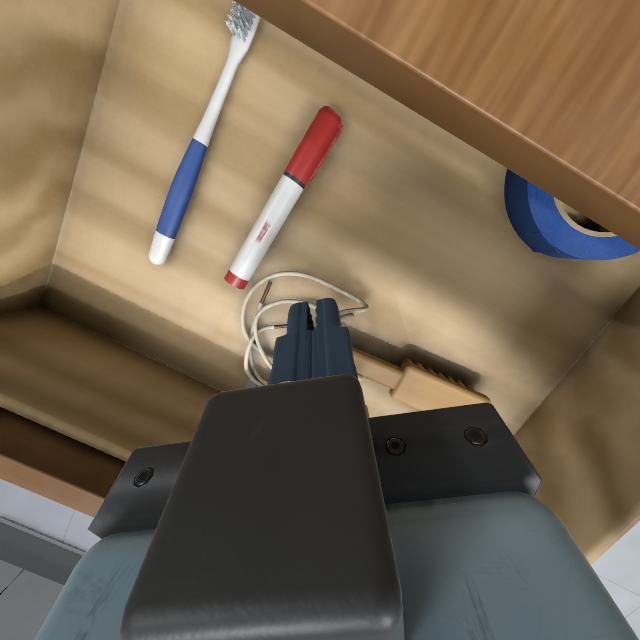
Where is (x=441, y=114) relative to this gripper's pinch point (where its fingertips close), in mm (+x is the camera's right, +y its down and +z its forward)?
(39, -63, -73)

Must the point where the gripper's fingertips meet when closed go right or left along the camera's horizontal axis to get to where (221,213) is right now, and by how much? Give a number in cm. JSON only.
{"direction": "left", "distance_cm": 7.3}

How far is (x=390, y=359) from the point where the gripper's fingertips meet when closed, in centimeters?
10.8

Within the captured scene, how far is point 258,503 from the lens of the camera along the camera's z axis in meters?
0.038

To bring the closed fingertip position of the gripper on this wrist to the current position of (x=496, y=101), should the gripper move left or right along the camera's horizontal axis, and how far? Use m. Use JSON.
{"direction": "right", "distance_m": 0.049}

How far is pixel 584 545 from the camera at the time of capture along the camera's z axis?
175 mm

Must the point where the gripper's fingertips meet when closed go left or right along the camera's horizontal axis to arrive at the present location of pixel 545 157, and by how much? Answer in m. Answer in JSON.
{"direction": "right", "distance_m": 0.066}

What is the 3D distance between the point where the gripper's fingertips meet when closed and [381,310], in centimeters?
8.9

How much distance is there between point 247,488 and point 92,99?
279 mm

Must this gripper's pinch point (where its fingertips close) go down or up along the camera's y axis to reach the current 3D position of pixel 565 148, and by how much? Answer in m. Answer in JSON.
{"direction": "up", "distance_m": 0.048}

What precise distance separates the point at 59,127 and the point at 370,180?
0.689ft

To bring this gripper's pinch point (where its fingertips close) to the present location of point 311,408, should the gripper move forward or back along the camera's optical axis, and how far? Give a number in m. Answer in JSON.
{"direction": "back", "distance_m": 0.108}

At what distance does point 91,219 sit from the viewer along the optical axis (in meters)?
0.219

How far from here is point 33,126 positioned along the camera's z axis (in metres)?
0.172

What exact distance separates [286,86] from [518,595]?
0.836 ft

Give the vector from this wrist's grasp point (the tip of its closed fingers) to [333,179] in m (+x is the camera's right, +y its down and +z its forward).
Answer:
(0.012, -0.103, 0.048)

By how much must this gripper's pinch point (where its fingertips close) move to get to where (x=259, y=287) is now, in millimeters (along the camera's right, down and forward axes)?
(-47, -27, 70)

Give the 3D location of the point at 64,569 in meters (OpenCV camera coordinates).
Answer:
(-1.104, 1.078, 1.223)

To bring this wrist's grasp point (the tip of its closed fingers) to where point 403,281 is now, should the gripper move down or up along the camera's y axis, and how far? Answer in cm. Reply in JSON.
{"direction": "up", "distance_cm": 3.1}

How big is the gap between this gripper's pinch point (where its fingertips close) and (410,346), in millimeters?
112
